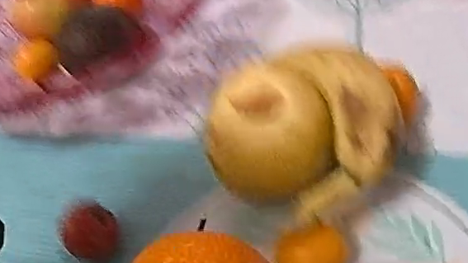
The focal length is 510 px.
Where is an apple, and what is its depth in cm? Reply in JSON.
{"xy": [271, 124], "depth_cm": 24.3}
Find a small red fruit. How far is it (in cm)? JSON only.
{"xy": [92, 232], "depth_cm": 26.7}
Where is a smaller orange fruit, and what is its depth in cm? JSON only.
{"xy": [312, 255], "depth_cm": 22.6}
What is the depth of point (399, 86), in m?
0.266
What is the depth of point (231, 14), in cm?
40.2
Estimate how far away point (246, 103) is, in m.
0.258
